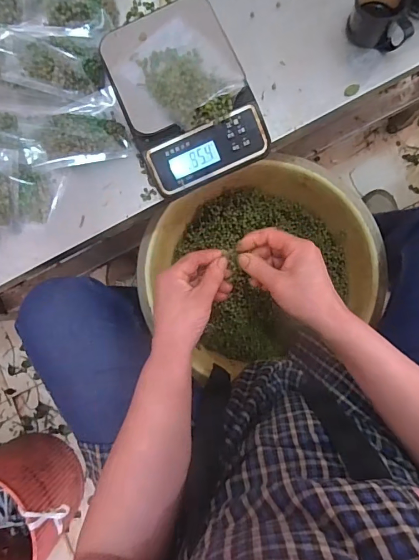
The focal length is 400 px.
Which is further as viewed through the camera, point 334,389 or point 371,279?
point 371,279

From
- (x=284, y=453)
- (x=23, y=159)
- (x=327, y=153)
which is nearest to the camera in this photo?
(x=284, y=453)

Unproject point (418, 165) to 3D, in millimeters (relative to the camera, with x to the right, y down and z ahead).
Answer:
(493, -271, 950)

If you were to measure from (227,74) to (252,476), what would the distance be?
1.421 ft

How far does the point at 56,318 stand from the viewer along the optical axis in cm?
44.8

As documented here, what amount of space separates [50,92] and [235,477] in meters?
0.522

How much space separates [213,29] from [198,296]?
31.7 cm

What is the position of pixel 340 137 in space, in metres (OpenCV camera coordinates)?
(0.240, -0.262, 0.732)

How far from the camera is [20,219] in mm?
512

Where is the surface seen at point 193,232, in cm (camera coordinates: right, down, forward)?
(-2.9, -8.4, 70.2)

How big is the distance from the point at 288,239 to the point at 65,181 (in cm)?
30.3

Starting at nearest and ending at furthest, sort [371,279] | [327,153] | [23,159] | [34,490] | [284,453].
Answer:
[284,453]
[23,159]
[371,279]
[34,490]
[327,153]

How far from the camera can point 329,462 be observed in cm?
38.3

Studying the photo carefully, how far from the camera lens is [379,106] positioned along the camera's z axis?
742mm

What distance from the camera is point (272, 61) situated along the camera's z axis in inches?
20.35

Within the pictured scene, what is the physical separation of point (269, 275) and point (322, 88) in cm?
26.3

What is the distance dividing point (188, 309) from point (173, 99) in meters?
0.232

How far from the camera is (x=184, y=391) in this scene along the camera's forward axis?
41.7cm

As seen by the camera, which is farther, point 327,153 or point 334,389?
point 327,153

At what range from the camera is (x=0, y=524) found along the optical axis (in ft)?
2.970

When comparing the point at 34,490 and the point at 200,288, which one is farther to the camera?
the point at 34,490

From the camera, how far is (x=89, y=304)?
0.464m

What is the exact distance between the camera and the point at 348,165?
3.135ft
